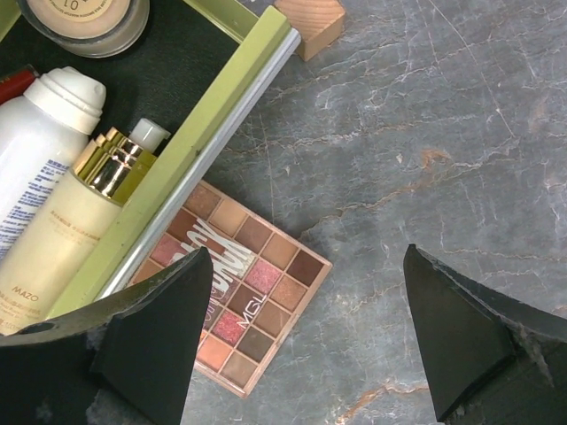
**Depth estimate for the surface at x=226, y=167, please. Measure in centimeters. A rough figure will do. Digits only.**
25

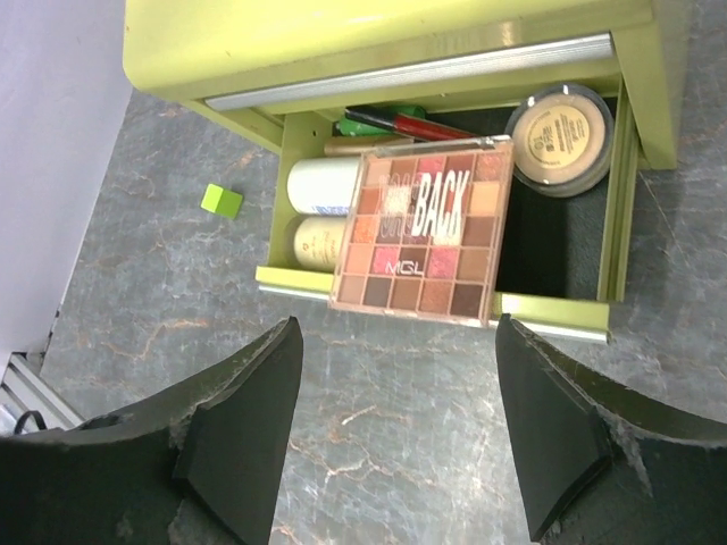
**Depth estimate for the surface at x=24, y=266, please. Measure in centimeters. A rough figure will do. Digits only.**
71

